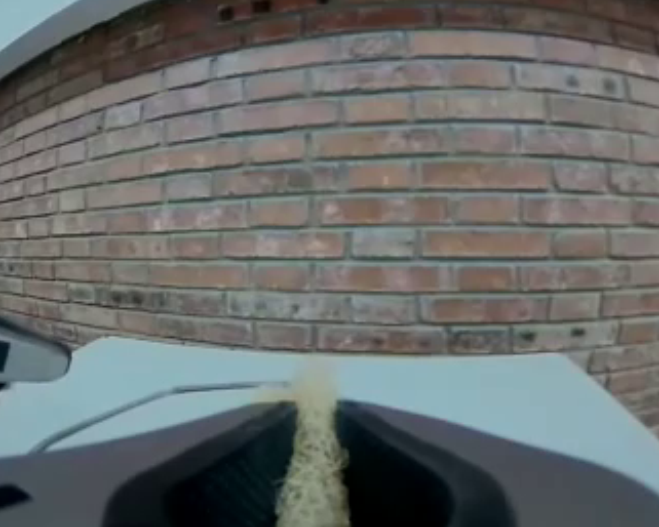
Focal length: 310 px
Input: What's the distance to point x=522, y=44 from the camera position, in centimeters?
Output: The camera is 42.5 centimeters from point x=522, y=44.
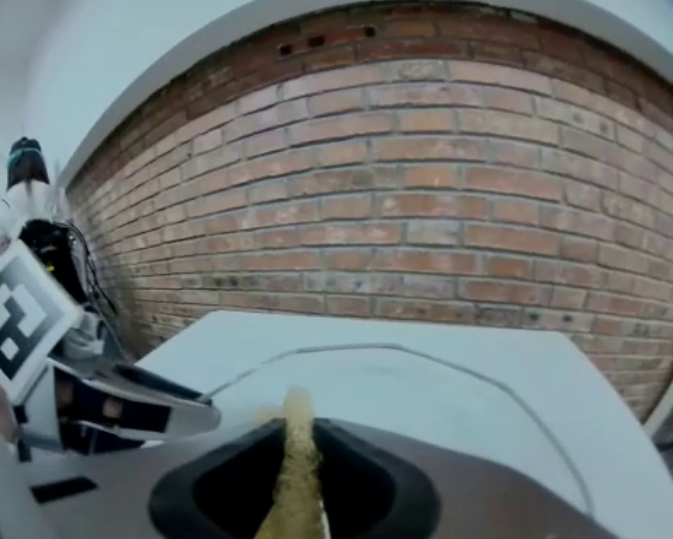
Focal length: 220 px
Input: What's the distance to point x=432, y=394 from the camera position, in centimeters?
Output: The camera is 24.1 centimeters from point x=432, y=394.
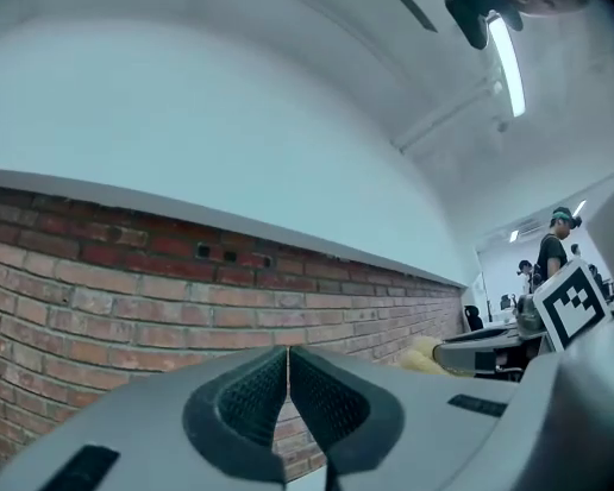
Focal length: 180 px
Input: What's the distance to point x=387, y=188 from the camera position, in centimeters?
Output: The camera is 103.2 centimeters from point x=387, y=188.
